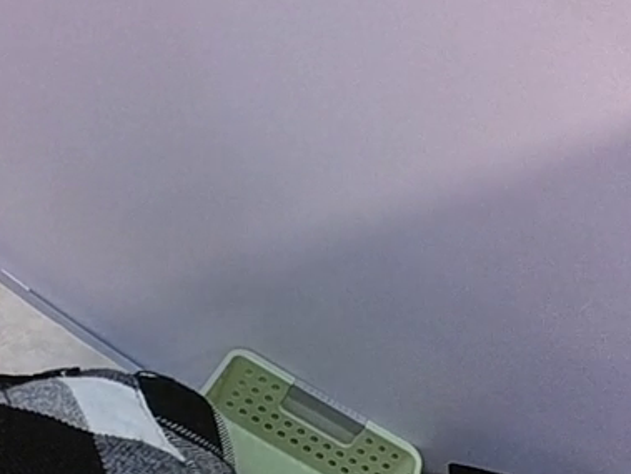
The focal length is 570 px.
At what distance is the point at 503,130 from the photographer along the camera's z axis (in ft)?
1.30

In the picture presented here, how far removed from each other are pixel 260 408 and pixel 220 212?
0.20 metres

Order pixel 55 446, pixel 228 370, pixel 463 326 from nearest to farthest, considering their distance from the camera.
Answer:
pixel 55 446
pixel 463 326
pixel 228 370

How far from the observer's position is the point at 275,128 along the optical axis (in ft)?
1.45

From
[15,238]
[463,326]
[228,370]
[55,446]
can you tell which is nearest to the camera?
[55,446]

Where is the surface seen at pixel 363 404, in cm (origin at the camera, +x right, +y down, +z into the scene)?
(4.6, 15.5, 51.0)

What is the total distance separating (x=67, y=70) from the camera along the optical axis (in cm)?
47.1

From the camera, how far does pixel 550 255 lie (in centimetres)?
41.6

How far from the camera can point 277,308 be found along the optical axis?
49.8cm

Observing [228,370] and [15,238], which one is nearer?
[228,370]

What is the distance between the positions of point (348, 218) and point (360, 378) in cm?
15.0

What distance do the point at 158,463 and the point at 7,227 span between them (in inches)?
22.19

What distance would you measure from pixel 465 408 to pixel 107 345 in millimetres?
367

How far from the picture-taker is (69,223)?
529 millimetres

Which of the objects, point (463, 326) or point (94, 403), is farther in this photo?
point (463, 326)

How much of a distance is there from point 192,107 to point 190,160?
0.05 meters

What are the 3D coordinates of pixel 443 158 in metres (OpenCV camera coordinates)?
(0.096, -0.058, 0.415)

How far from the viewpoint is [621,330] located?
418 millimetres

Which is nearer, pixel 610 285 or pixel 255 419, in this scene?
pixel 610 285

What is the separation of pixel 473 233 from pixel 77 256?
1.246 feet

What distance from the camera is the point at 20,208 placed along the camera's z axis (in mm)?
540

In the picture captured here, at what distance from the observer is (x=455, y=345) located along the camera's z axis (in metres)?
0.47

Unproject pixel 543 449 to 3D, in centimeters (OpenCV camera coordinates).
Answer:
(21.7, 19.3, 47.6)
